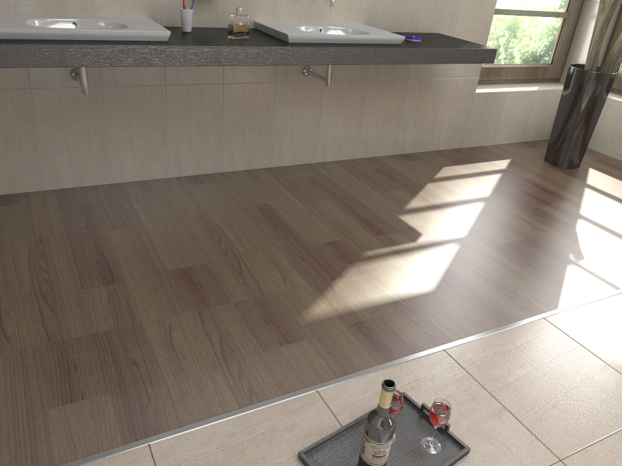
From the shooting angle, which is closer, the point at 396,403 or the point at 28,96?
the point at 396,403

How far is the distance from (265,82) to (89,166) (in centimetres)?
102

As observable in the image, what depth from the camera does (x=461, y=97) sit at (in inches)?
144

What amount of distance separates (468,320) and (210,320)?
95 cm

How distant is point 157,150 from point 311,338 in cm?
150

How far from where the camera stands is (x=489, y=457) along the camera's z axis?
1467 mm

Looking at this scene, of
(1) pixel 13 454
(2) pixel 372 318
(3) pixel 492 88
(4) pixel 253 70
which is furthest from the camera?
(3) pixel 492 88

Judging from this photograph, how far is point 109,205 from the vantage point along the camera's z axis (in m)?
2.57

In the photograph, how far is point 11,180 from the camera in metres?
2.56

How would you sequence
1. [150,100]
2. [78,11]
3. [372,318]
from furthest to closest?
[150,100] > [78,11] > [372,318]

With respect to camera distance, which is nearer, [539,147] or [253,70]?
[253,70]

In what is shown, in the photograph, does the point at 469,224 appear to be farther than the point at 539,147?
No

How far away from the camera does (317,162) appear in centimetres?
334

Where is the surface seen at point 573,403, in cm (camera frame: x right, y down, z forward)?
(82, 53, 168)

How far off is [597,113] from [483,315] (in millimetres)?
2182

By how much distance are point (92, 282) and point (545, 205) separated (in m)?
2.42

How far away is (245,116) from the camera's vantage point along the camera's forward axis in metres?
2.97

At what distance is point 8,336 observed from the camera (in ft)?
5.62

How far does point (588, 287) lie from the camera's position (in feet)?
7.57

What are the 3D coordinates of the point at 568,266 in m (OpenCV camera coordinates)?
(1.18, 0.15, 2.46)

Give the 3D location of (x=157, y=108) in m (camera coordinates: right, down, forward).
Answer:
(-0.78, -0.63, 2.73)

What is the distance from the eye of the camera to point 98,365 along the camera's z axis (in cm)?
164

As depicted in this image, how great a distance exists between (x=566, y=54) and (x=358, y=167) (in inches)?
83.4
